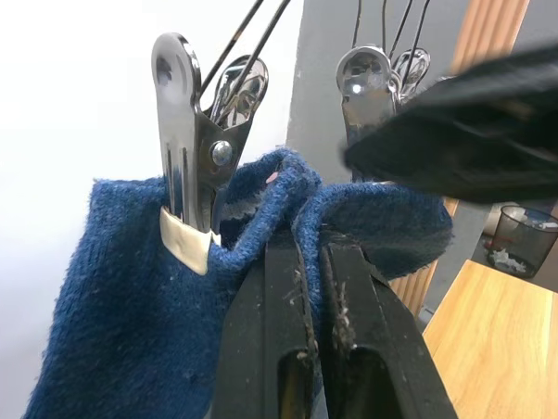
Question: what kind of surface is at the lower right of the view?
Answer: a light wooden tabletop

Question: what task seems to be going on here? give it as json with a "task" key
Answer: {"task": "handling a blue cloth held by a hanging metal clip"}

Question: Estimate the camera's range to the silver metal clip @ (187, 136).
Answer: 8.4 cm

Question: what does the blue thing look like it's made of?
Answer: fuzzy terry-style fabric

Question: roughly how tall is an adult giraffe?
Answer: an adult giraffe is usually about 4.3 to 5.5 metres tall.

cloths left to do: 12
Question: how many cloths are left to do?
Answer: 12 cloths

